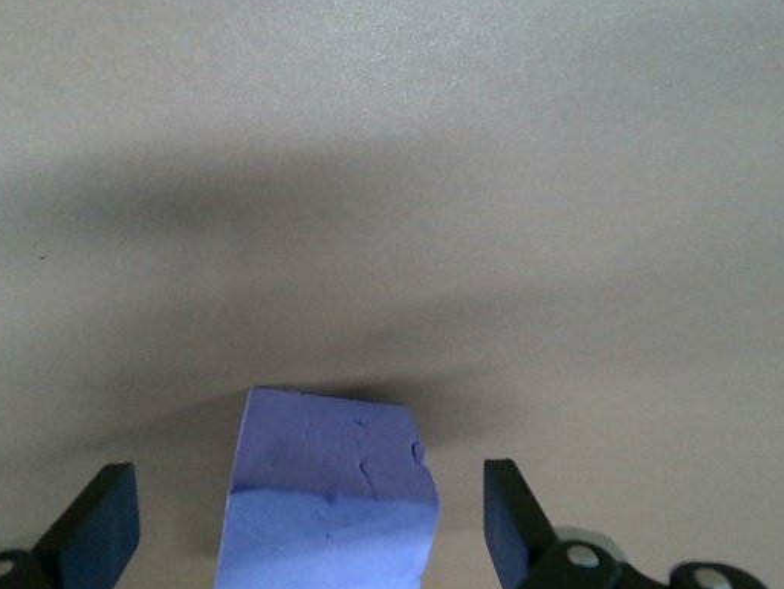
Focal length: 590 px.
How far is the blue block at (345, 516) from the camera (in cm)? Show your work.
Actual span ≈ 6.0 cm
Endpoints: (227, 501), (435, 528)
Span in pixels = √((435 - 227)² + (528 - 501)²) = 210 px
Distance = focal length × actual span / span in pixels = 590 × 6.0 / 210 = 16.9 cm
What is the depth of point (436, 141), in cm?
19.6
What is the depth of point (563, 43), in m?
0.191
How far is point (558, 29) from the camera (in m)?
0.189
